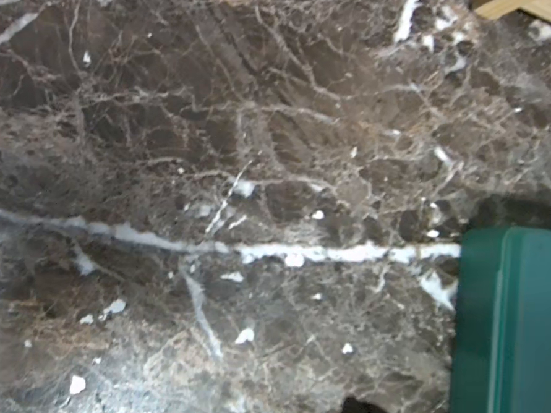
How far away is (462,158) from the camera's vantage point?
0.734 ft

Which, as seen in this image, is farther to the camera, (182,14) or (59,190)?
(182,14)

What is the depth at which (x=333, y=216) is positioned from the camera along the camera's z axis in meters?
0.195

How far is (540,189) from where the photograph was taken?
24.1cm

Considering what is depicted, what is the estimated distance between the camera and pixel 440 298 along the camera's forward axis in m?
0.215

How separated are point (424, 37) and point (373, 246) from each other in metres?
0.093

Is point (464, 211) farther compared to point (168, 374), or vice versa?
point (464, 211)

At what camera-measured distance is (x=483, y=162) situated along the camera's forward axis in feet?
0.749

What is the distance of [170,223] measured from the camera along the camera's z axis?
0.164m

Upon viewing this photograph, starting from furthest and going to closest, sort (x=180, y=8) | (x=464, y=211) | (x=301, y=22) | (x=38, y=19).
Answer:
(x=464, y=211)
(x=301, y=22)
(x=180, y=8)
(x=38, y=19)

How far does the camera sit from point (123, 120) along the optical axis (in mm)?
156

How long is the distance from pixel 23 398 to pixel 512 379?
188mm

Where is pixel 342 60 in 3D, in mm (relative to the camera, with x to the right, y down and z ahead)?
(27, -60, 200)

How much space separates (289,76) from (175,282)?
9.6cm

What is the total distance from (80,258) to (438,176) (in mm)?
161

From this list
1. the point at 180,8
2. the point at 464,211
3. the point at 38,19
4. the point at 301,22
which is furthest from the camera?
the point at 464,211

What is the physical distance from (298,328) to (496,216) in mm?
106

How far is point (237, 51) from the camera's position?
178 mm

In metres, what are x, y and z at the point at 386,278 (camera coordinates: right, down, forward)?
(0.044, 0.028, 0.204)

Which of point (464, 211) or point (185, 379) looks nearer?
point (185, 379)

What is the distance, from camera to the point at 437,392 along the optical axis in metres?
0.213

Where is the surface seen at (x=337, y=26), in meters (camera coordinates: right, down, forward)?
(0.025, -0.075, 0.199)

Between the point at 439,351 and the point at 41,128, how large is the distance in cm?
19.1
